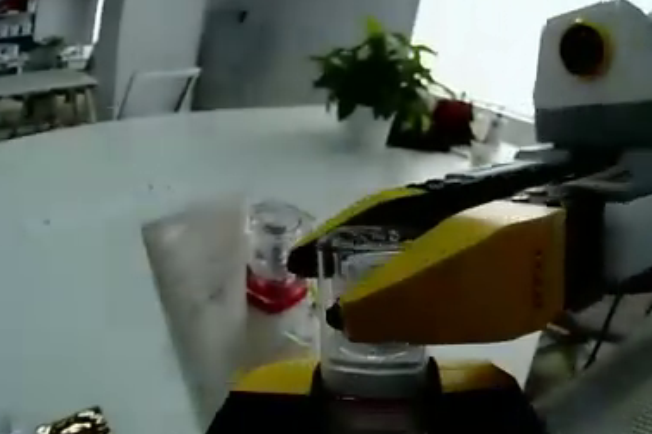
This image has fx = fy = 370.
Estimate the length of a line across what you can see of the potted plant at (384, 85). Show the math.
Actual span: about 28.9 cm
Edges: (357, 44), (412, 128)
Span in the image = sqrt((412 - 357)^2 + (128 - 44)^2) = 100 px
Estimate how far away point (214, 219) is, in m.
0.148
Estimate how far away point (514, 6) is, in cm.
191.5
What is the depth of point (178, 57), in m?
2.365
